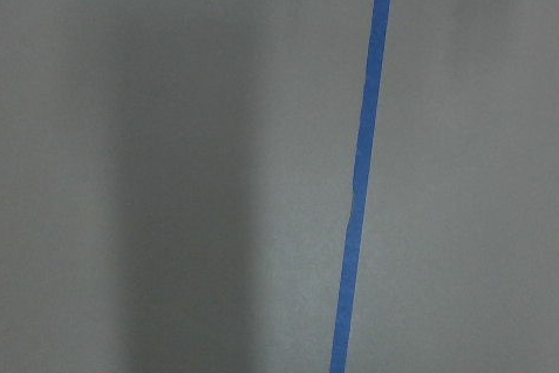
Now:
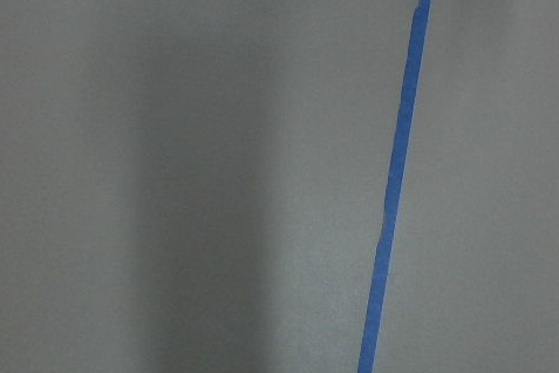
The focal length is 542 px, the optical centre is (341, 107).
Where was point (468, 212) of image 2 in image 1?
[441, 191]
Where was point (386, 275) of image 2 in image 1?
[357, 259]
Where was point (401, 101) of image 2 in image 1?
[367, 76]
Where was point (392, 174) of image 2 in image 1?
[360, 153]
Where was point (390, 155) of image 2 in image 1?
[358, 134]
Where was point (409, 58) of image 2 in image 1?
[374, 29]
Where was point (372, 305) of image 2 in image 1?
[344, 291]
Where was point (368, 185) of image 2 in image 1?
[335, 167]
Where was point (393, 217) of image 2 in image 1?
[362, 199]
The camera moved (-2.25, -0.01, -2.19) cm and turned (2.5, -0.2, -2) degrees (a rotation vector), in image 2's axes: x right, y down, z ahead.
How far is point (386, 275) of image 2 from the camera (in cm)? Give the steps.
Match in image 1: (357, 259)
Lens distortion: small
With the camera's turn undone = (357, 259) rotated by (-2.5, 0.2, 2) degrees = (353, 285)
Disparity in x = 353 − 386 = -33 px
Pixels from centre = 353 − 341 = 12 px
Depth = (focal length × move right − pixels from centre × move ahead) ÷ disparity = (542 × (-2.25) − 12 × (-2.19)) ÷ (-33) = (-1219.5 − (-26.28)) ÷ (-33) = -1193.22 ÷ (-33) = 36.2 cm
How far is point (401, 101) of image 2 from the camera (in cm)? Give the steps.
Match in image 1: (367, 76)
Lens distortion: small
With the camera's turn undone = (367, 76) rotated by (-2.5, 0.2, 2) degrees = (370, 101)
Disparity in x = 370 − 401 = -31 px
Pixels from centre = 370 − 341 = 29 px
Depth = (focal length × move right − pixels from centre × move ahead) ÷ disparity = (542 × (-2.25) − 29 × (-2.19)) ÷ (-31) = (-1219.5 − (-63.51)) ÷ (-31) = -1155.99 ÷ (-31) = 37.3 cm
